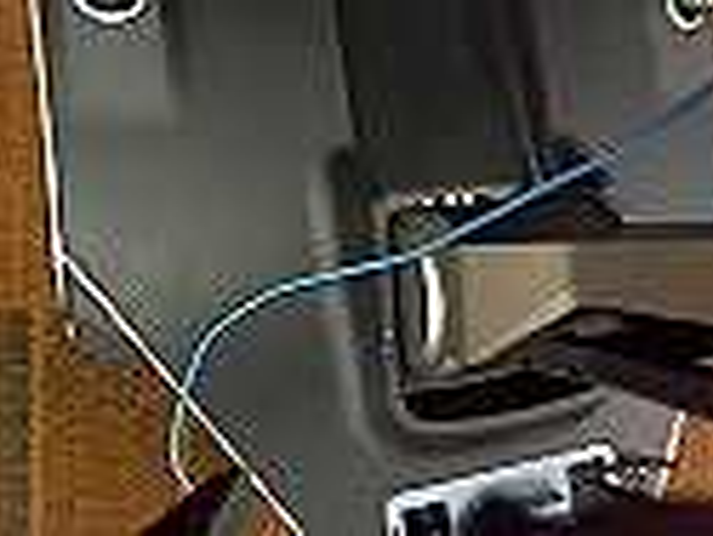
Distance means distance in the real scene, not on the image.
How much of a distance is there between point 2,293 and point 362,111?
1.596 ft

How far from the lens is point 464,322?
33.5 centimetres

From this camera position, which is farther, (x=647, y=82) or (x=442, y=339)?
(x=647, y=82)

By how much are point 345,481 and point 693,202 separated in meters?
0.440

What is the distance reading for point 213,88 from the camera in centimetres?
39.7

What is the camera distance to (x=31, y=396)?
61.6 cm

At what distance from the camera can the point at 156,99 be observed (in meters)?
0.385

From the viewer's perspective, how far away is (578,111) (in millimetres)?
508

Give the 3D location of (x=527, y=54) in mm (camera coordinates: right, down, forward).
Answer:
(161, -203, 500)

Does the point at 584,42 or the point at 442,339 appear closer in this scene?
the point at 442,339

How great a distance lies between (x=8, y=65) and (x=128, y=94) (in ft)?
1.133

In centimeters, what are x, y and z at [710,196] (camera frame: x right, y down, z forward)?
(35.9, -7.3, 54.9)

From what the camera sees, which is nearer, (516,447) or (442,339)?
(442,339)

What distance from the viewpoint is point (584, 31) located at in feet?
1.677

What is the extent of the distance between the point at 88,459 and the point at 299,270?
1.459ft

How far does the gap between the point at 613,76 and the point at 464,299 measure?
33.2 centimetres

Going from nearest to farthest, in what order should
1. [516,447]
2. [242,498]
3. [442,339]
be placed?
1. [242,498]
2. [442,339]
3. [516,447]

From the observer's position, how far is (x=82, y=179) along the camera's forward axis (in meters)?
0.371

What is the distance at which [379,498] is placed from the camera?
417 mm

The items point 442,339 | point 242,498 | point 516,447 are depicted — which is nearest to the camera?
point 242,498

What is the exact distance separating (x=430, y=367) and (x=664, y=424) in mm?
297

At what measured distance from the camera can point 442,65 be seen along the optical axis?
0.493 m

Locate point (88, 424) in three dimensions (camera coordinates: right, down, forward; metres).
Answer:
(-0.341, 0.200, 0.637)
